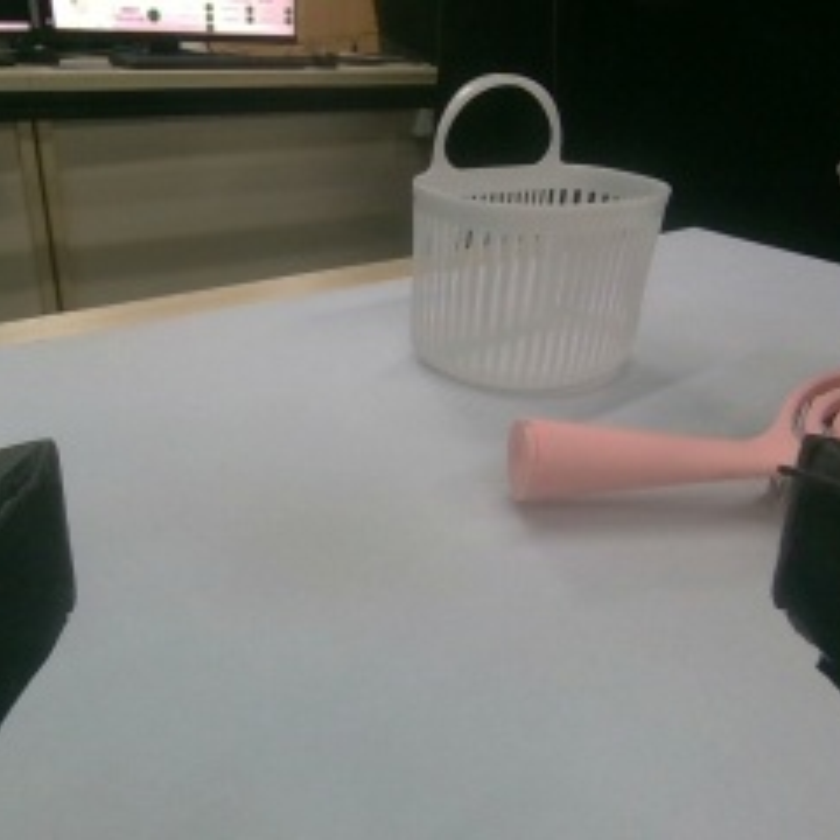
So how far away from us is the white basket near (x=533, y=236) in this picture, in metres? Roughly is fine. Depth: 0.34 metres.
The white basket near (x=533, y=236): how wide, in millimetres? Somewhere near 120 millimetres.
